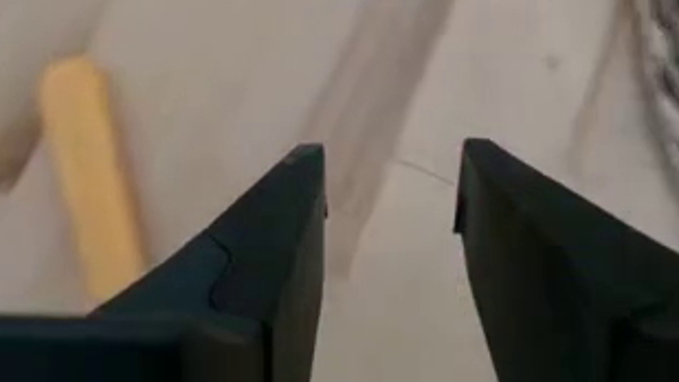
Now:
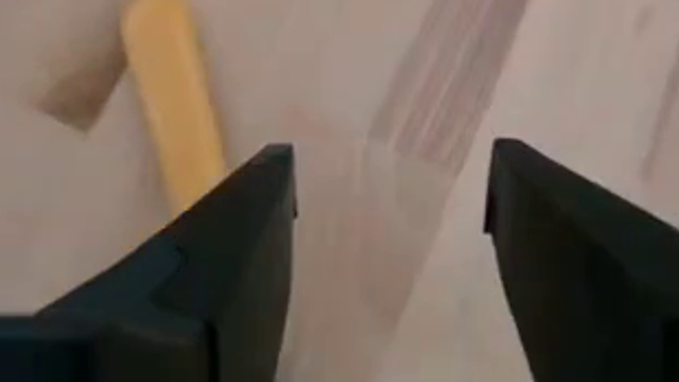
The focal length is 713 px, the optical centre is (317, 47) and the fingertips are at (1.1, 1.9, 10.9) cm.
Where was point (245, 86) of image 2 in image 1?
[156, 140]
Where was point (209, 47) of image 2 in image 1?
[121, 106]
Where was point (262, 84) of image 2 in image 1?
[174, 137]
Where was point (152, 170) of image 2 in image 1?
[66, 229]
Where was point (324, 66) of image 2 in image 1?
[233, 119]
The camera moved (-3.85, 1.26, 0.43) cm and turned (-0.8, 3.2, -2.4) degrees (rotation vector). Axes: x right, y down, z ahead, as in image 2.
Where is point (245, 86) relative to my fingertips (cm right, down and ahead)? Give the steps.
Match in image 1: (156, 140)
Lens distortion: small
With the camera's turn undone = (156, 140) rotated by (0.8, -3.2, 2.4) degrees = (110, 123)
Parallax in x = 110 - 245 = -135 px
Pixels from centre = 110 - 317 = -207 px
Depth = (focal length × move right - pixels from centre × move ahead) / parallax = (713 × (-3.85) - (-207) × 0.43) / (-135) = (-2745.05 - (-89.01)) / (-135) = -2656.04 / (-135) = 19.7 cm
Right of the camera = (x - centre x) × depth / focal length = (245 - 317) × 19.7 / 713 = -2.0 cm
Down from the camera = (y - centre y) × depth / focal length = (86 - 47) × 19.7 / 713 = 1.1 cm
Offset = (right, down, depth) - fingertips = (-2.0, 1.1, 19.7) - (1.1, 1.9, 10.9) = (-3.1, -0.8, 8.8) cm
Would closing now pinch that exact spot? no
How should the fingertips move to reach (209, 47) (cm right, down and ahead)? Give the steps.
Match in image 1: (121, 106)
Lens distortion: small
With the camera's turn undone = (121, 106) rotated by (0.8, -3.2, 2.4) degrees = (76, 88)
Parallax in x = 76 - 209 = -133 px
Pixels from centre = 76 - 317 = -241 px
Depth = (focal length × move right - pixels from centre × move ahead) / parallax = (713 × (-3.85) - (-241) × 0.43) / (-133) = (-2745.05 - (-103.63)) / (-133) = -2641.42 / (-133) = 19.9 cm
Right of the camera = (x - centre x) × depth / focal length = (209 - 317) × 19.9 / 713 = -3.0 cm
Down from the camera = (y - centre y) × depth / focal length = (47 - 47) × 19.9 / 713 = 0.0 cm
Offset = (right, down, depth) - fingertips = (-3.0, 0.0, 19.9) - (1.1, 1.9, 10.9) = (-4.1, -1.9, 9.0) cm
Would closing now pinch that exact spot? no
